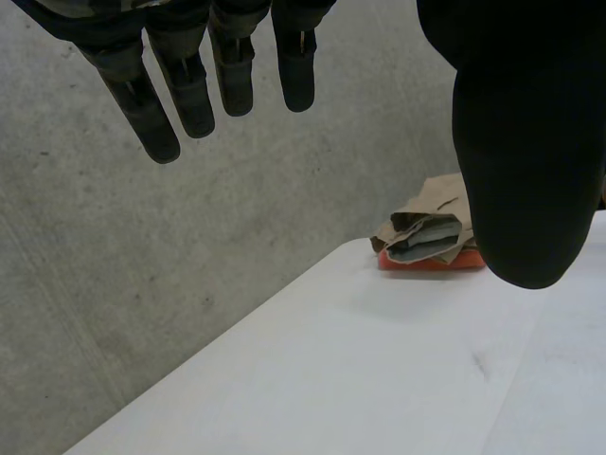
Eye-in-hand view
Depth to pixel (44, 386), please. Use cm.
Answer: About 55 cm from the camera.
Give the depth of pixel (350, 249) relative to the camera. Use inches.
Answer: Depth: 37 in.
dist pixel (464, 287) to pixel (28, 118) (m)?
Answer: I'd say 0.71 m.
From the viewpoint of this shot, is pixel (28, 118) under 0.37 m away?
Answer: No.
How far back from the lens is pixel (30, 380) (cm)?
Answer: Roughly 54 cm.
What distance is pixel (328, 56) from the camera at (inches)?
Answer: Estimated at 41 in.
